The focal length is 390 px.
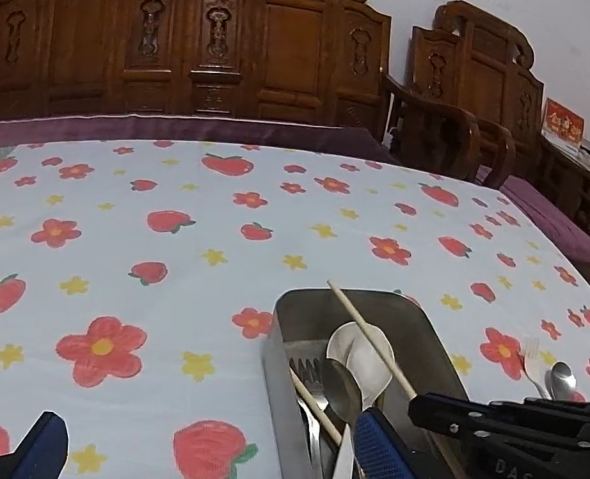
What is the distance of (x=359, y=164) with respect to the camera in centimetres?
72.1

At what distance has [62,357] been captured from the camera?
9.56 inches

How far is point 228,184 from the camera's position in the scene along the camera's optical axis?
53.7 centimetres

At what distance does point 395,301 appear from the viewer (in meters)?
0.30

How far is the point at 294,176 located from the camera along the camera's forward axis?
602 mm

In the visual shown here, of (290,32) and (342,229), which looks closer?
(342,229)

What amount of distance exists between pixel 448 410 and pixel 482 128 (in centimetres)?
97.9

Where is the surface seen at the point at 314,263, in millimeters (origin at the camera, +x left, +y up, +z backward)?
(-21, -24, -413)

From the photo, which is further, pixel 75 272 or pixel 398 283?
pixel 398 283

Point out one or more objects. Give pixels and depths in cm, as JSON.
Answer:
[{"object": "steel tray", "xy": [430, 334], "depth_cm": 28.0}]

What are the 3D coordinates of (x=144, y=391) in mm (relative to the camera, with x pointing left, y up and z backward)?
(101, -103, -238)

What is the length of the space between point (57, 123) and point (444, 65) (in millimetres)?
1384

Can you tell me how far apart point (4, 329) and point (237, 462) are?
216mm

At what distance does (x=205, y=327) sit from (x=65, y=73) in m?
1.21

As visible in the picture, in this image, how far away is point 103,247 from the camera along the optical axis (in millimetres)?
365

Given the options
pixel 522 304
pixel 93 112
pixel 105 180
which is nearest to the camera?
pixel 522 304

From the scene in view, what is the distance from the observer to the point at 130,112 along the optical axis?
1.18 meters

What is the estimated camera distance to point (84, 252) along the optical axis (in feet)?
1.16
